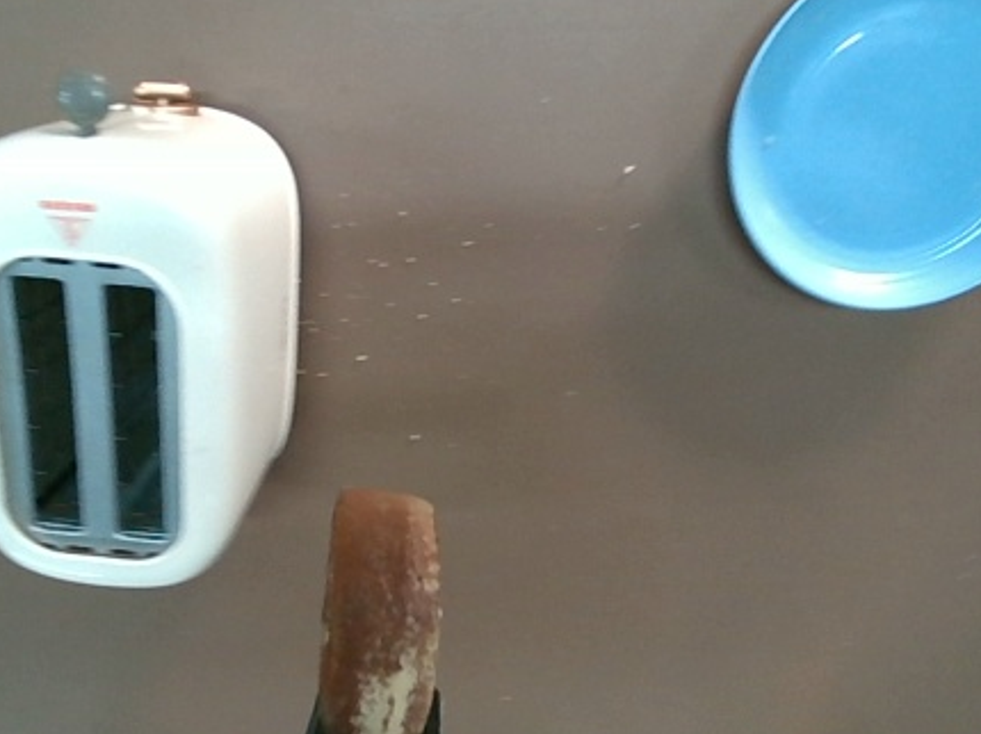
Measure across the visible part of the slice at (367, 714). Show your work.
Real size ~ 1.7 cm
Edge pixels: (319, 711), (428, 719)
Apparent size = sqrt((428 - 319)**2 + (719 - 711)**2) = 109 px
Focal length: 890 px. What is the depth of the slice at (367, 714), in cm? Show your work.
Depth = focal length * real size / apparent size = 890 * 1.7 / 109 = 13.9 cm
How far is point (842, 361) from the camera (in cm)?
55.6
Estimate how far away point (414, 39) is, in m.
0.494
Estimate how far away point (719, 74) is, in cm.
49.5
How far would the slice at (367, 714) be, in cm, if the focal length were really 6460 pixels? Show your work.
Depth = focal length * real size / apparent size = 6460 * 1.7 / 109 = 100.8 cm
